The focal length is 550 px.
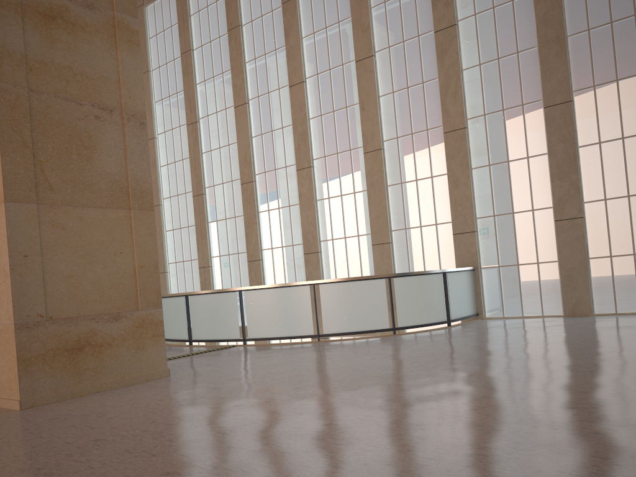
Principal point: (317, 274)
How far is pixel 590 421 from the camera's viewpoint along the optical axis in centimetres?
570

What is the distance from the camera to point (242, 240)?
25.1 meters

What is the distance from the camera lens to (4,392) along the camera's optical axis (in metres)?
9.58

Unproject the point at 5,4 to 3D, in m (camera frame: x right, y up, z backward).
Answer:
(-5.44, 4.70, -9.57)

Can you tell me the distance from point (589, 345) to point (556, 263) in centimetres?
674

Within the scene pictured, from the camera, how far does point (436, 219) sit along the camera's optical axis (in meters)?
19.3

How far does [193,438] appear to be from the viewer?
6443mm

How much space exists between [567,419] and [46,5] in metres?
11.0

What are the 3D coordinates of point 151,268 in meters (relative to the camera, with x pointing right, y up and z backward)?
(-3.49, 0.12, -11.53)

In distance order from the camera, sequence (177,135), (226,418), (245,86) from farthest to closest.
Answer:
1. (177,135)
2. (245,86)
3. (226,418)

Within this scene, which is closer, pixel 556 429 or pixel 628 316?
pixel 556 429

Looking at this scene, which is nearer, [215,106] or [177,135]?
[215,106]

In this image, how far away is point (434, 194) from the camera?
19.4m

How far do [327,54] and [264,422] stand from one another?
18365 mm

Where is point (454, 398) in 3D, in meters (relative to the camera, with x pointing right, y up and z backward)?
(1.81, -1.64, -7.28)

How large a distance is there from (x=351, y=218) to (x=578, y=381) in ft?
47.5

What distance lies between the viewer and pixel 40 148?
988cm

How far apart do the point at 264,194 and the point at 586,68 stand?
13225 mm

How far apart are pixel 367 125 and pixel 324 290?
26.2 ft

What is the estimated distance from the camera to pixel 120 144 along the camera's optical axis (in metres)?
11.2

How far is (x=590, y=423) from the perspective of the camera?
18.5 feet

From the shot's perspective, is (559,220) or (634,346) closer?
(634,346)

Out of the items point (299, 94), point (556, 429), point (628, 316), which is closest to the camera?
point (556, 429)
